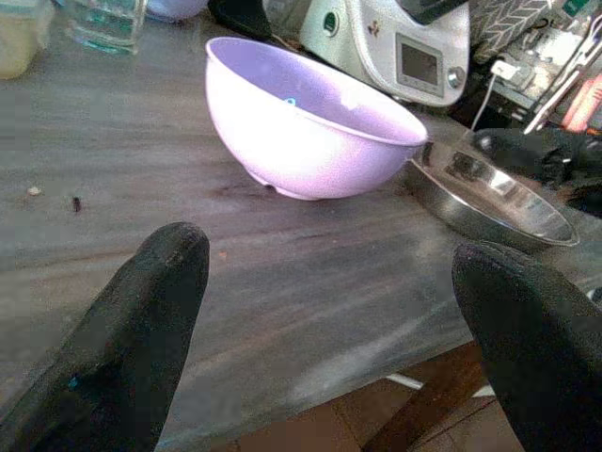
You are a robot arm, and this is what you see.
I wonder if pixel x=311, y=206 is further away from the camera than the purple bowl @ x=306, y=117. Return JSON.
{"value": true}
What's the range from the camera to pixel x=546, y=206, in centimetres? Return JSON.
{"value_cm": 34.9}
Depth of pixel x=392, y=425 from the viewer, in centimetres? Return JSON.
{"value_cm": 78.6}
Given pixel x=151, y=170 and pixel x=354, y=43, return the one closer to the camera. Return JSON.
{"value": "pixel x=151, y=170"}
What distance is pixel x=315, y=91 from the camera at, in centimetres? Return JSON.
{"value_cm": 28.9}
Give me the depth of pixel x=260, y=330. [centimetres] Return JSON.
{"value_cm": 14.6}
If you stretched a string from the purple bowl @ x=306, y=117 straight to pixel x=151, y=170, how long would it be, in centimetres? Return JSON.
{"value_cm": 9.1}
